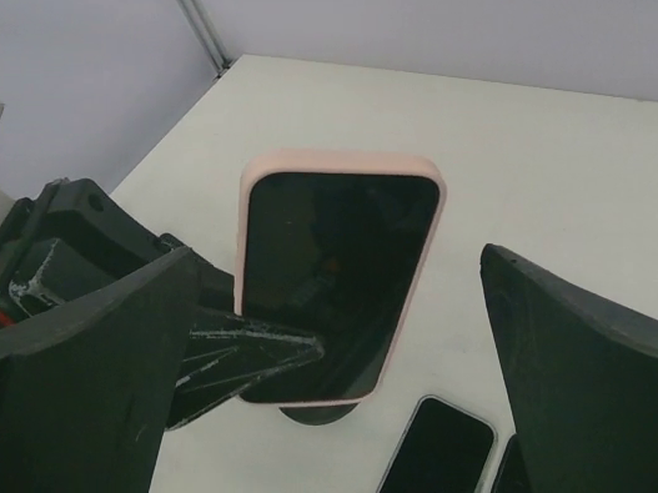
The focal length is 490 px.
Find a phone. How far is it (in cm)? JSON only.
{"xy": [336, 227], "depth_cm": 18.2}
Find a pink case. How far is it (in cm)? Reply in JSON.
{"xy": [286, 161], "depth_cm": 16.4}
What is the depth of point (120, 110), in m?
0.854
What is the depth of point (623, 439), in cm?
7.4
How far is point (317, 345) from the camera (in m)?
0.215
